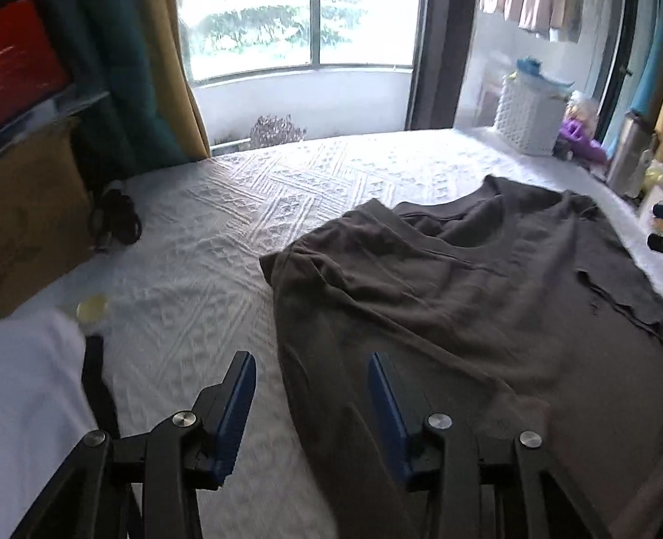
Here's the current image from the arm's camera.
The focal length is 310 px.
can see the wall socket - No.
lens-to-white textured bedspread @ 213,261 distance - 23.9 centimeters.
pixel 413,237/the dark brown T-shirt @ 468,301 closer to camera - The dark brown T-shirt @ 468,301.
